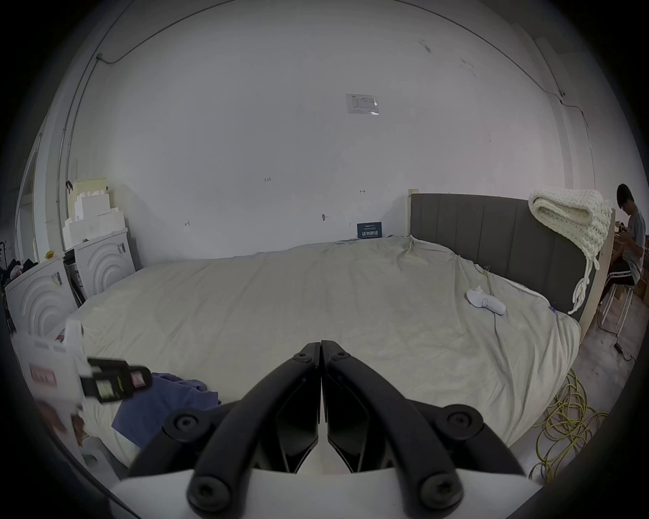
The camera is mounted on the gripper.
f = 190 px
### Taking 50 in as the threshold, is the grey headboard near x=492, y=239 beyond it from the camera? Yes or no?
No

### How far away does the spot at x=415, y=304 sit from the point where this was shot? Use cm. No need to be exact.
49 cm

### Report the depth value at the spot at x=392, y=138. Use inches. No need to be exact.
43 in

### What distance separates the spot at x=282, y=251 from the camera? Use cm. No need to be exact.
114 cm

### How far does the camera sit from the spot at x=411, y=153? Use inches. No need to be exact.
45 in

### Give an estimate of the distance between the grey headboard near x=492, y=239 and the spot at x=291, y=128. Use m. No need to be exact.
1.23 m

